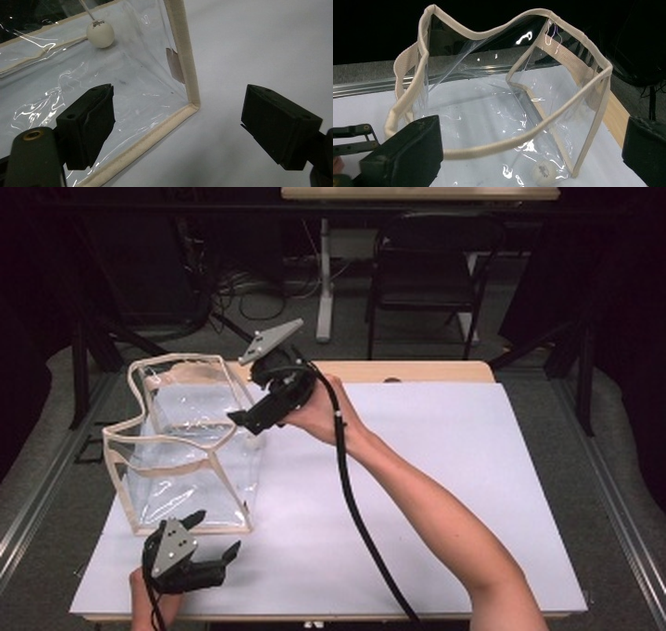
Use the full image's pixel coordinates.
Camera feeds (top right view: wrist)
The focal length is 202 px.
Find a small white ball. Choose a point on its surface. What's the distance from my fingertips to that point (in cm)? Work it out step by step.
Where the fingertips would meet: pixel (531, 123), depth ≈ 11.2 cm
Small white ball: pixel (543, 175), depth ≈ 33.7 cm
Forward = object depth - fingertip depth = 33.7 - 11.2 = 22.5 cm
Right of the fingertips ≈ 3.9 cm
Down from the fingertips ≈ 10.0 cm
Distance = √(forward² + right² + down²) = √(22.5² + 3.9² + 10.0²) = 24.9 cm
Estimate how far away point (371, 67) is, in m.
1.241
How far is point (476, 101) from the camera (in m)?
0.413
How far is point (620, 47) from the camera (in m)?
1.399
